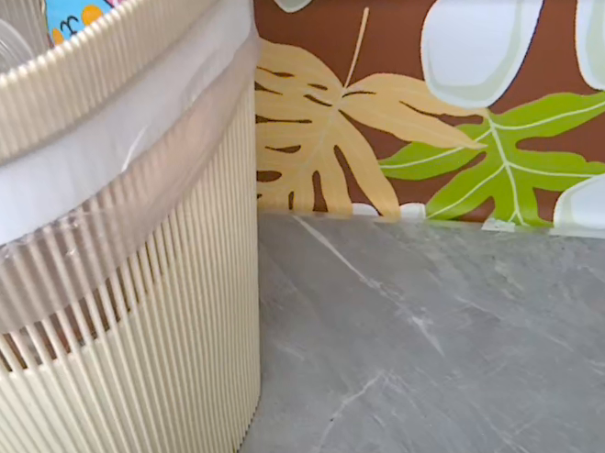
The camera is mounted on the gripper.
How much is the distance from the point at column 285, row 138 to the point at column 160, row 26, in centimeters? 40.9 centimeters.
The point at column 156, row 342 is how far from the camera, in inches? 10.3 inches.
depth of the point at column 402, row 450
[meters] 0.413 meters.
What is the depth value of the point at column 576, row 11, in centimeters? 51.0 centimeters.
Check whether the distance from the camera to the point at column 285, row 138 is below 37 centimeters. No.
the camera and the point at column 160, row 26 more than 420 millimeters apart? No.
